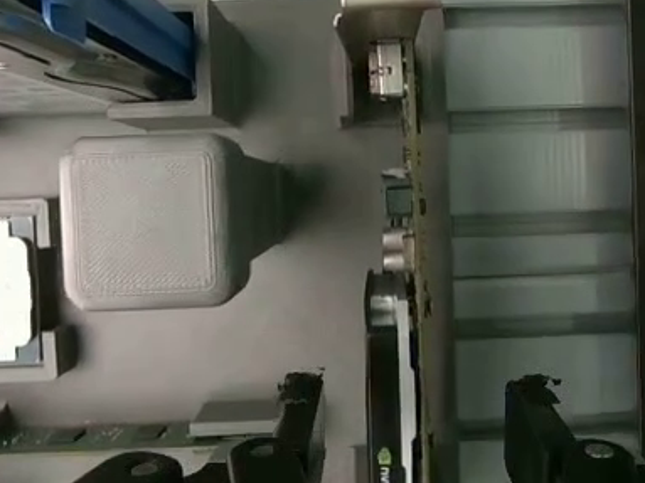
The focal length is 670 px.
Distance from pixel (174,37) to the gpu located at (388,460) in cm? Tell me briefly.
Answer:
Close to 13.2 cm.
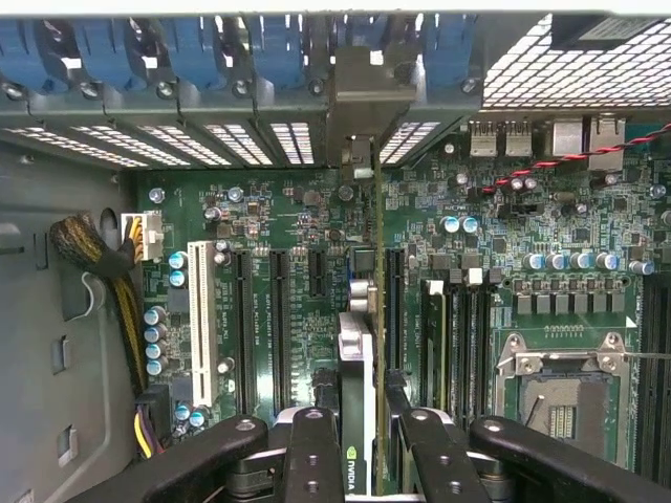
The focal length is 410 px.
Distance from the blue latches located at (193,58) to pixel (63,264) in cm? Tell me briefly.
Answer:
Close to 11.6 cm.
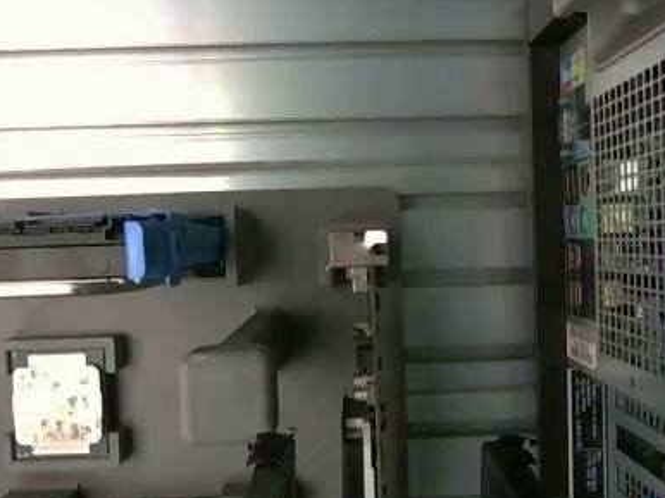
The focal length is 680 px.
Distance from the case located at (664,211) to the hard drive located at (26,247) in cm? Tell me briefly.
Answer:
Close to 20.7 cm.
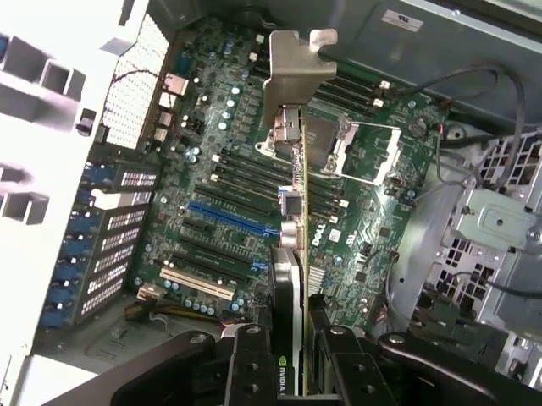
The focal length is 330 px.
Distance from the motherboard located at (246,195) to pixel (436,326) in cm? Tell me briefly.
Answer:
Close to 23.6 cm.
